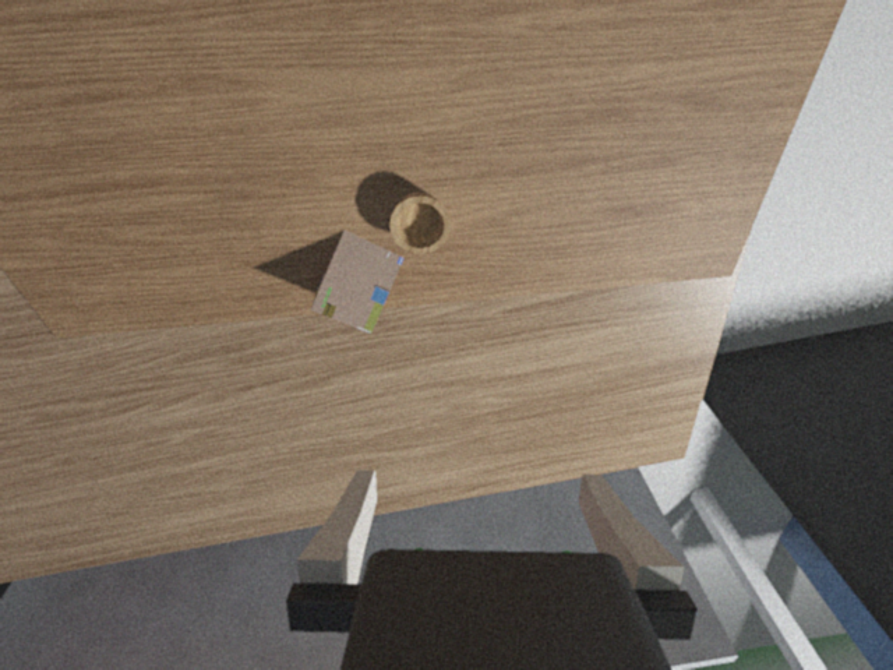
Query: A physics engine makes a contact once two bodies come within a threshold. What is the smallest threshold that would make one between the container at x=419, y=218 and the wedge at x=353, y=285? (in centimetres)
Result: 1.5 cm.
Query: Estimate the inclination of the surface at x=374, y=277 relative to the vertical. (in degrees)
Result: 60 deg.
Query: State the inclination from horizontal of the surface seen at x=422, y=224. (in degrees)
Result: 0 deg.
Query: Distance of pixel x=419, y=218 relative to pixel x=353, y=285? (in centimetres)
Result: 6.2 cm.
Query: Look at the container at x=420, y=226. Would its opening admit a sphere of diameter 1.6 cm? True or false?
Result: True.
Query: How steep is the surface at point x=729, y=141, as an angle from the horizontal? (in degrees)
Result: 0 deg.
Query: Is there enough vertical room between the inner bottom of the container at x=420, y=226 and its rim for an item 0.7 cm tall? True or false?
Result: True.
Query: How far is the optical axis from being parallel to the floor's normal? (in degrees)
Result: 38 deg.
